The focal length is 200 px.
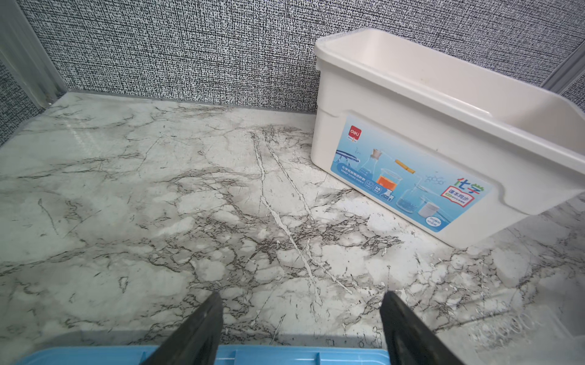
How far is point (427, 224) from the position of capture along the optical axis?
0.298m

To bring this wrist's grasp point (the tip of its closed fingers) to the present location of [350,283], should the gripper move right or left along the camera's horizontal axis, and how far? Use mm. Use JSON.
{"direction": "right", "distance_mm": 60}

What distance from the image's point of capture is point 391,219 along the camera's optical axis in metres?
0.321

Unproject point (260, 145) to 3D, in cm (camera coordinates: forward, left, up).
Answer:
(37.7, 7.5, 7.2)

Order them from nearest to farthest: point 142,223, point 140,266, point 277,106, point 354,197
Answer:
point 140,266 < point 142,223 < point 354,197 < point 277,106

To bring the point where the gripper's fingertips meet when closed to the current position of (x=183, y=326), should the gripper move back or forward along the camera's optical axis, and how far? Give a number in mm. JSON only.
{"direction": "back", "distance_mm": 23}

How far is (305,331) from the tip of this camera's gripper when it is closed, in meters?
0.140

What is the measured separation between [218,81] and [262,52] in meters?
0.115

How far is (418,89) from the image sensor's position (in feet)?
0.675

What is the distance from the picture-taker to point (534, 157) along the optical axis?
0.187 metres

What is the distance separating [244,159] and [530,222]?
0.534 m

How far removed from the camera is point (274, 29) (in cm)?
40.8

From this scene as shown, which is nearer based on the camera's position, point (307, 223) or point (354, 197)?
point (307, 223)

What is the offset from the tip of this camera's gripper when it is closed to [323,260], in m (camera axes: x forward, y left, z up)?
(0.163, -0.028, -0.035)

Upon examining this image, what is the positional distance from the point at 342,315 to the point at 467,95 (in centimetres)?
39.2

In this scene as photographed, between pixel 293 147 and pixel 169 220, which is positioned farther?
pixel 293 147

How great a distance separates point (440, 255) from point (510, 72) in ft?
1.910

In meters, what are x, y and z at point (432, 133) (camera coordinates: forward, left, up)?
(0.224, -0.144, 0.056)

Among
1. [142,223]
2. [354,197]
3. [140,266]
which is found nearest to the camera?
[140,266]

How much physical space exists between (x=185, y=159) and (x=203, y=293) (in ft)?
0.653

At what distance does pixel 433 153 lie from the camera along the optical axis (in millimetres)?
237

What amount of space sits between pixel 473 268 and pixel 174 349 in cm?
36.9

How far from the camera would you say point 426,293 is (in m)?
0.255

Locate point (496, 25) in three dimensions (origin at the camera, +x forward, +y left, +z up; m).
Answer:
(0.462, -0.442, 0.345)

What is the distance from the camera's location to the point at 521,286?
0.285m

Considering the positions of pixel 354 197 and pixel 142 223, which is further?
pixel 354 197

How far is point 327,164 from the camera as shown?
34.1 cm
